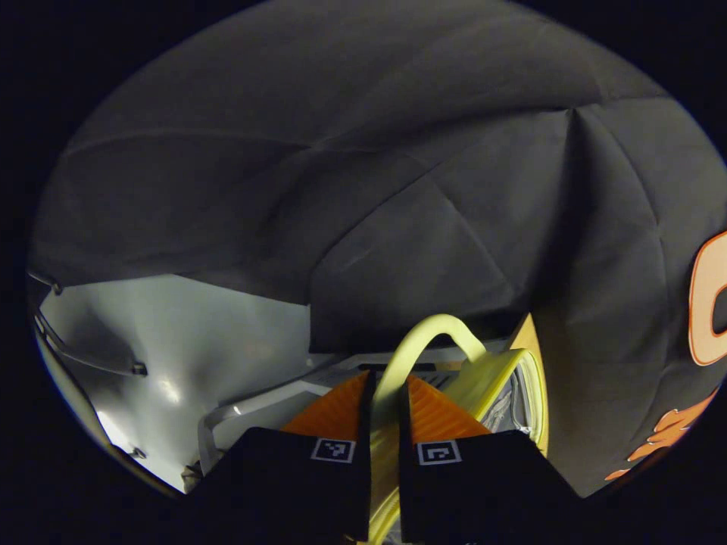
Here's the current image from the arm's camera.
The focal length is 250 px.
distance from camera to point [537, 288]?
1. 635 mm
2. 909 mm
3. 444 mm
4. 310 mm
3
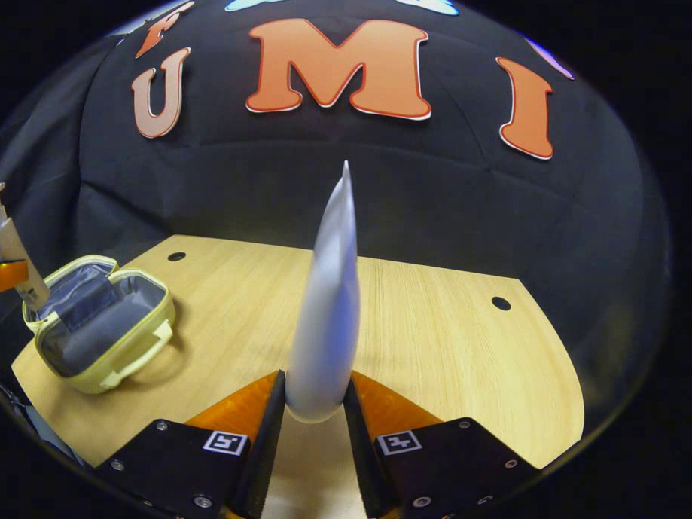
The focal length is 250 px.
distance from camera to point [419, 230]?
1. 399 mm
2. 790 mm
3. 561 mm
3
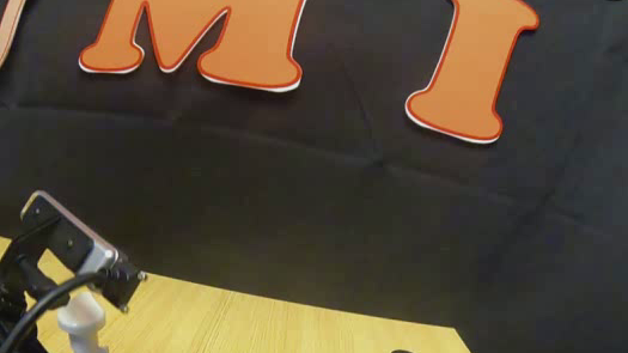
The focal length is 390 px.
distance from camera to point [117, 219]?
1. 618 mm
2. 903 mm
1
